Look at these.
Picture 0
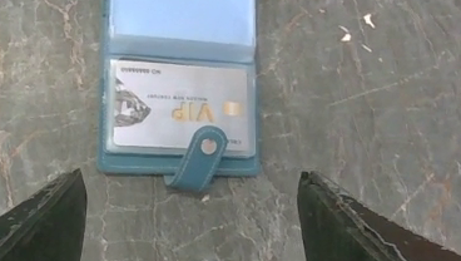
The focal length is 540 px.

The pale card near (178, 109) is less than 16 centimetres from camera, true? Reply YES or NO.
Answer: NO
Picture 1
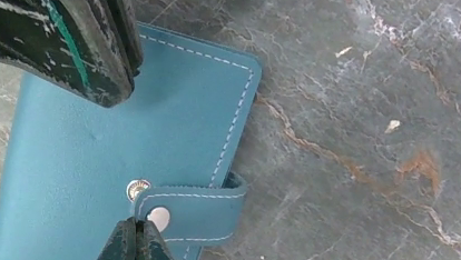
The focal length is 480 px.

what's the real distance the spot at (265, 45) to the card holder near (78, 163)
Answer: 7.6 centimetres
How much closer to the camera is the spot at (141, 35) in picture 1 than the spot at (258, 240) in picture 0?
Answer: 19.9 centimetres
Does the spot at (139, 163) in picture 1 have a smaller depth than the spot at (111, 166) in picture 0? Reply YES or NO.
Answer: YES
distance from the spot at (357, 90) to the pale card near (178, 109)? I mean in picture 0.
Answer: 13.6 centimetres
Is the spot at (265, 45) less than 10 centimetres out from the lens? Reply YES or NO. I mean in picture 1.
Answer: NO
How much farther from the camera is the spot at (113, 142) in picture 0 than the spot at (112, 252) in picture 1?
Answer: 21.5 centimetres
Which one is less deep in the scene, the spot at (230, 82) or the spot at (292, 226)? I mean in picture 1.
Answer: The spot at (230, 82)
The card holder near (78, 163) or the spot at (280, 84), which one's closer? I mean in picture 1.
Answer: The card holder near (78, 163)
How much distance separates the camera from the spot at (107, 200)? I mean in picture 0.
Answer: 32.6 centimetres
